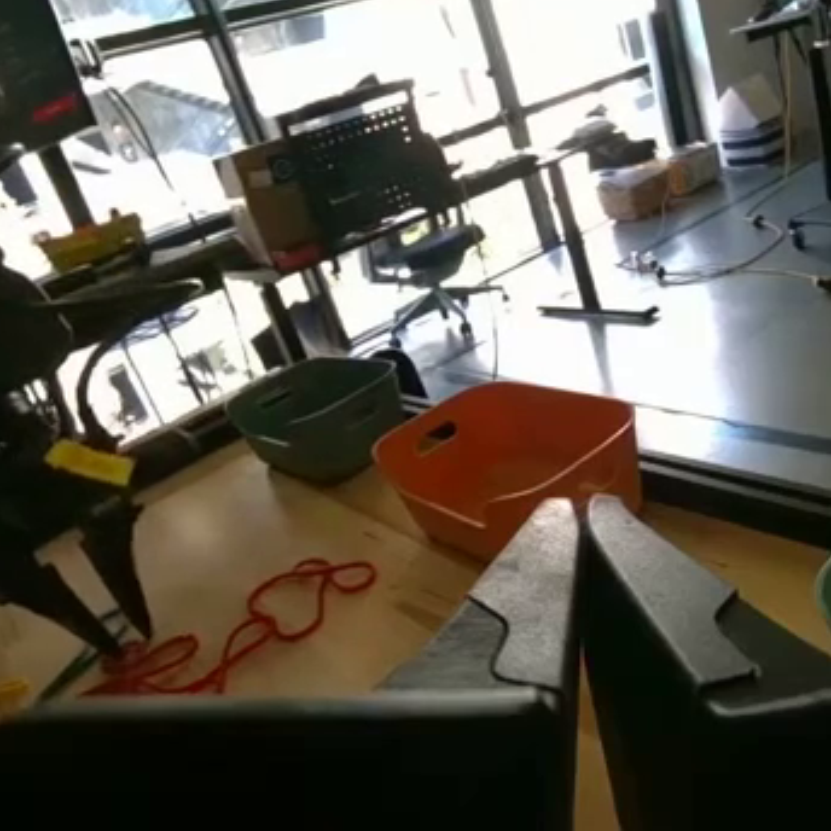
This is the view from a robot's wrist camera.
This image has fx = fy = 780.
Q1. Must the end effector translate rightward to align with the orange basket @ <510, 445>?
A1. no

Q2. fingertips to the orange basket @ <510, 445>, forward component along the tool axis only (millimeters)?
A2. 377

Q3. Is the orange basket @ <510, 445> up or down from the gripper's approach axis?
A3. down

